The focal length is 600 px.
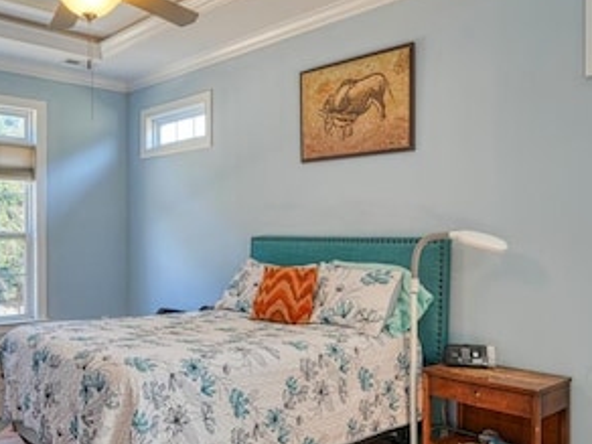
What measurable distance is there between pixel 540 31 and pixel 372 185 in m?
1.25

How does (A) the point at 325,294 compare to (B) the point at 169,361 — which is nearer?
(B) the point at 169,361

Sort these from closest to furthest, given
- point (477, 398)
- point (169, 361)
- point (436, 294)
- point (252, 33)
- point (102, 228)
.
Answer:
point (169, 361), point (477, 398), point (436, 294), point (252, 33), point (102, 228)

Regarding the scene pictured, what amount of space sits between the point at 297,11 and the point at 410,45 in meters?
0.87

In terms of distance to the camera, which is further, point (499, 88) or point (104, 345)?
point (499, 88)

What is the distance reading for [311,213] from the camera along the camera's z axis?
14.2 ft

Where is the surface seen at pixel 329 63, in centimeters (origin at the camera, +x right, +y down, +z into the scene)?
(20, -106, 420)

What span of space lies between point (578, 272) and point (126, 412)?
223 cm

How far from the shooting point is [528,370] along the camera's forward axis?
10.6 feet

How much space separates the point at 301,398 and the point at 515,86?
1.96m

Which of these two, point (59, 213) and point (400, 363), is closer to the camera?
point (400, 363)

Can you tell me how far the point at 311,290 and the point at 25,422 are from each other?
1.73 m

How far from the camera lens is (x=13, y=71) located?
16.4ft

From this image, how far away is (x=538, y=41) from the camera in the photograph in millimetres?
3278

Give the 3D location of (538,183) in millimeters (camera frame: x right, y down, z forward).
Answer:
(1194, -188, 3258)

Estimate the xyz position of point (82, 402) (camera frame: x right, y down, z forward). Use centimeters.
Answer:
(-88, 74, 235)

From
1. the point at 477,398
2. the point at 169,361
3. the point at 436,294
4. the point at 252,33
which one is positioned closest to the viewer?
the point at 169,361

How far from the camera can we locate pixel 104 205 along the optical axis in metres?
5.72

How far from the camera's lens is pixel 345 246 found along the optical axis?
13.1 ft

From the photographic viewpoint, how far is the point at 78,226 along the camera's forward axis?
18.0ft

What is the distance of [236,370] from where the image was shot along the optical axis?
2.55 metres

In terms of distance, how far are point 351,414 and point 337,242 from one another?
1285 mm

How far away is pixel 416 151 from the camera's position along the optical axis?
3.75 m
